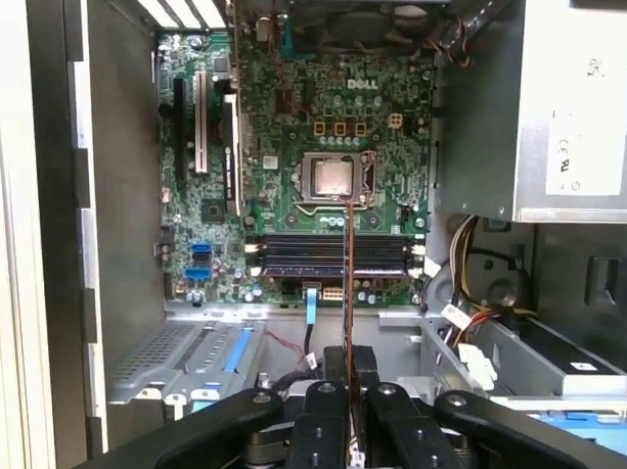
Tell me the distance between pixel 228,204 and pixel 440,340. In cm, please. 20.3 centimeters
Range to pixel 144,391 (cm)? 24.4 centimeters
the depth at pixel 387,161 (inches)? 14.5 inches
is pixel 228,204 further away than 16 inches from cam No
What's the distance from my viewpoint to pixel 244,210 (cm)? 33.1 centimeters
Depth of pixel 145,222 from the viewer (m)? 0.344 meters
